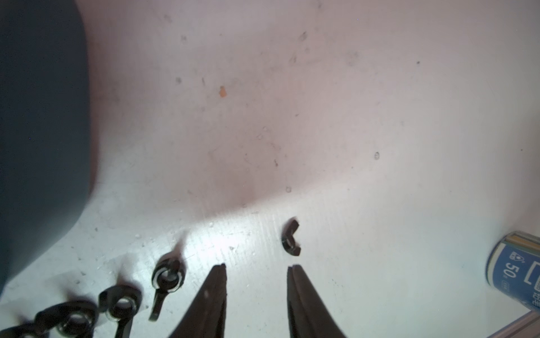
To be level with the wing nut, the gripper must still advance 45 mm.
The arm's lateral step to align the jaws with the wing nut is 22 mm right.
